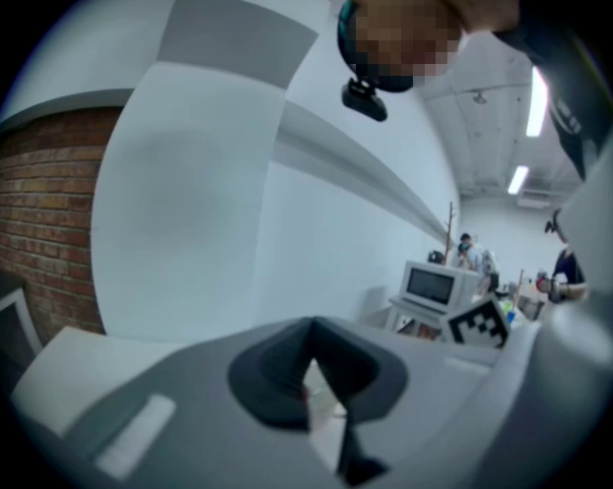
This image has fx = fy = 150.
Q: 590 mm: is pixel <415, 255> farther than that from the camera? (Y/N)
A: Y
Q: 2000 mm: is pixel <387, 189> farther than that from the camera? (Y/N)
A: N
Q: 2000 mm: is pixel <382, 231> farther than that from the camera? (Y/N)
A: N
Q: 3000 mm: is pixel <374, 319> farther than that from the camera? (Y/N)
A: N
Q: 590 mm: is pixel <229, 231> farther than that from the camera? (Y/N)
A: N
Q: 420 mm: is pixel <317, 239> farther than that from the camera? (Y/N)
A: Y
